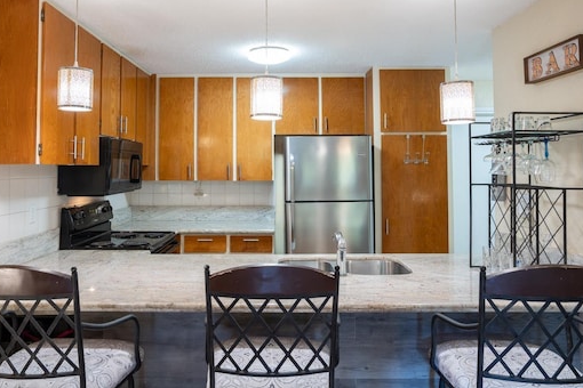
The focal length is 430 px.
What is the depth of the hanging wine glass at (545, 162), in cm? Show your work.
Endpoints: (544, 139), (549, 182)
Physical size ≈ 20.0 cm
Size in pixels = √((549 − 544)² + (182 − 139)²) = 43 px
Distance from the camera = focal length × physical size ÷ size in pixels = 430 × 20.0 ÷ 43 = 200.0 cm
